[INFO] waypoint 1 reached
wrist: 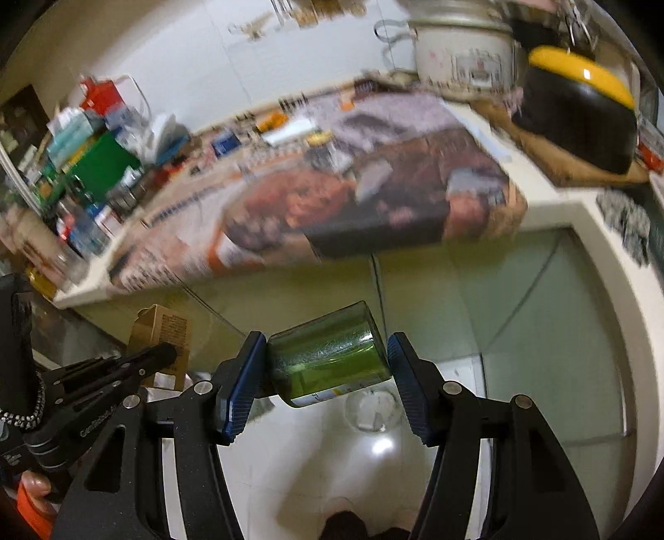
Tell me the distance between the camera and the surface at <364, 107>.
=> Roughly 49 cm from the viewpoint.
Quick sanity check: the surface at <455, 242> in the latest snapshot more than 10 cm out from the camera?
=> yes
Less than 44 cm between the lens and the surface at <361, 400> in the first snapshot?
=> no
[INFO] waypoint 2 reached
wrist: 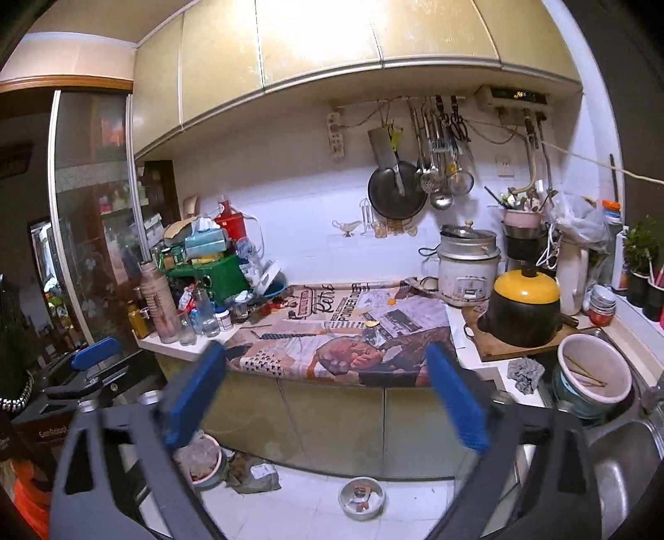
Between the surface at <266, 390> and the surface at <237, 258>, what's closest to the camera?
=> The surface at <266, 390> is nearer the lens.
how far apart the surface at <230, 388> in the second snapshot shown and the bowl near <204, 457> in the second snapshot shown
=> About 57 cm.
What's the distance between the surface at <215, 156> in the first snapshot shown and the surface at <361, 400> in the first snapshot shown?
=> Around 84 cm, point to point.
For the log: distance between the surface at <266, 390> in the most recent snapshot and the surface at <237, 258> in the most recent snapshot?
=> approx 61 cm
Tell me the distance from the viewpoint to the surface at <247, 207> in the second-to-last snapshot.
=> Approximately 36 cm.
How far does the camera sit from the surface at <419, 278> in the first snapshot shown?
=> Somewhere near 37 cm.
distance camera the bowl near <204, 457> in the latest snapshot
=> About 94 cm.
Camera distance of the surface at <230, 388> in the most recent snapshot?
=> 85 cm.
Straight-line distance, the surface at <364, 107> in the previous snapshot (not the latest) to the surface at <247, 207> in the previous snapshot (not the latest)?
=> Just about 37 cm.
